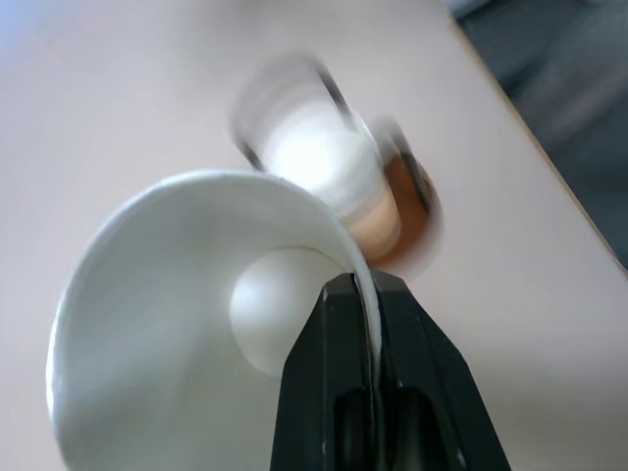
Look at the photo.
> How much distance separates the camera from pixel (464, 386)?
Approximately 61 mm.
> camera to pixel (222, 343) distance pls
Approximately 138 mm.
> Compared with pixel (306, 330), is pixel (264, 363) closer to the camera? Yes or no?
No.
